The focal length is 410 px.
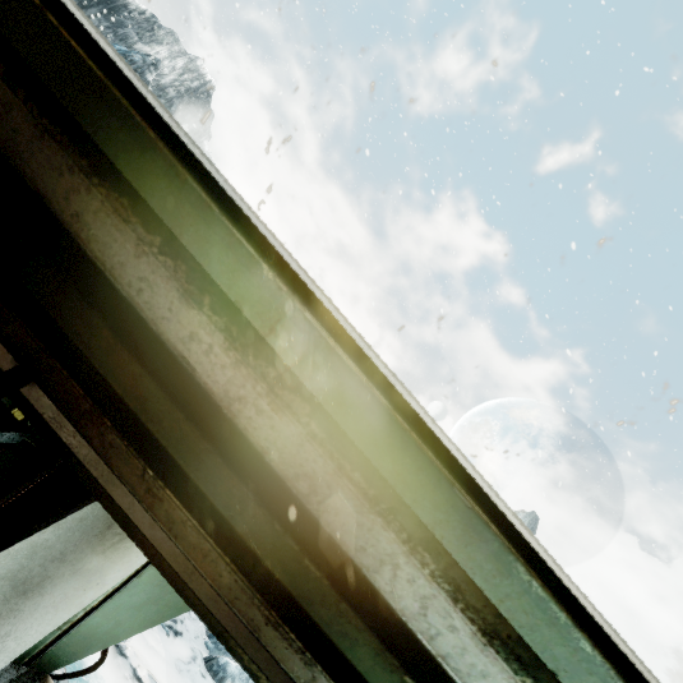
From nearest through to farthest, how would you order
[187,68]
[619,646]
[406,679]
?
[619,646]
[406,679]
[187,68]

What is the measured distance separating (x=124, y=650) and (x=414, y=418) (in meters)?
10.5

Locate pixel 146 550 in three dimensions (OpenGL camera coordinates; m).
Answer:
(-0.37, -0.40, -0.77)

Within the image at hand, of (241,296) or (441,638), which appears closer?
(241,296)

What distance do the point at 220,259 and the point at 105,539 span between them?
3.18 ft

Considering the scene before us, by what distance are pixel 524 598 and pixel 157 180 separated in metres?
0.74

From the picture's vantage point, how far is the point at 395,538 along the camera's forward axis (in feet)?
1.89

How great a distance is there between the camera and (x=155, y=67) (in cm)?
3543

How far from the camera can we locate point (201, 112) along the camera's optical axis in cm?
5023

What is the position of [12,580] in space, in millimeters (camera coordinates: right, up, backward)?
(-797, -579, -985)

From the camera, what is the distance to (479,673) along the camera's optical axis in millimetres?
588

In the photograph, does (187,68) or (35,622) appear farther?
(187,68)

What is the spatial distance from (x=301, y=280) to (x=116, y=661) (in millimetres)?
10294

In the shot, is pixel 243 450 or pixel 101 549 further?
pixel 101 549

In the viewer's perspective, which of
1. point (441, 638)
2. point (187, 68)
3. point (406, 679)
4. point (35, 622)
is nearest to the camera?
point (441, 638)

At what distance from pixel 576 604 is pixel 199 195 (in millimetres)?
712

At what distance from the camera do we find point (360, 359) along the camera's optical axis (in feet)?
1.71

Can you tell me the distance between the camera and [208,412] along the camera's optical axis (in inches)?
24.8

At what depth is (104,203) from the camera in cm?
59

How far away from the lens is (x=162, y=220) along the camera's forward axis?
56 cm

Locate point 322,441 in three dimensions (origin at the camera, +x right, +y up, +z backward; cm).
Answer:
(-3, -14, -57)

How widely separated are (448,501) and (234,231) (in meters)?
0.45

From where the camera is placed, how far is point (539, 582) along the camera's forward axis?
0.52m
